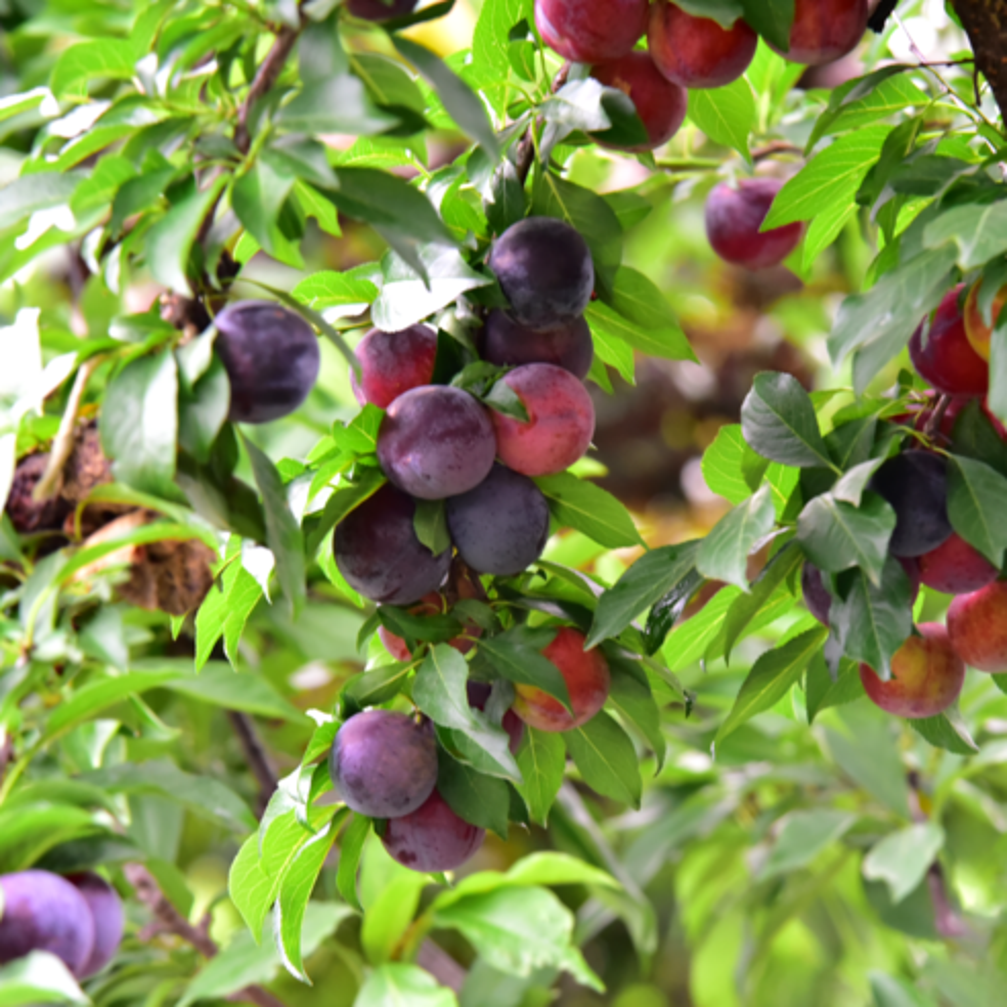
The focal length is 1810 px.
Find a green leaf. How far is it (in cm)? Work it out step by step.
Position in the image: (772, 678)
Edges: (717, 739), (823, 627)
Size in the image = √((823 − 717)² + (739 − 627)²) = 154 px
True size ≈ 6.5 cm
Distance = focal length × true size ÷ size in the image = 1810 × 6.5 ÷ 154 = 76.4 cm
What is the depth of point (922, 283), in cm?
65.5
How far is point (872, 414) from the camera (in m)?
0.729
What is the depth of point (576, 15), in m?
0.716
